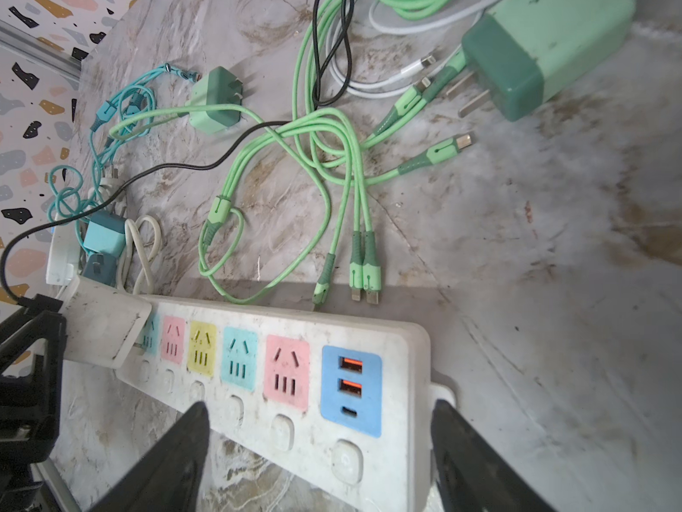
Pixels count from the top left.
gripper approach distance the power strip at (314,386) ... 4.0 centimetres.
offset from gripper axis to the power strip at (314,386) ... Left 0.4 centimetres, down 3.5 centimetres.
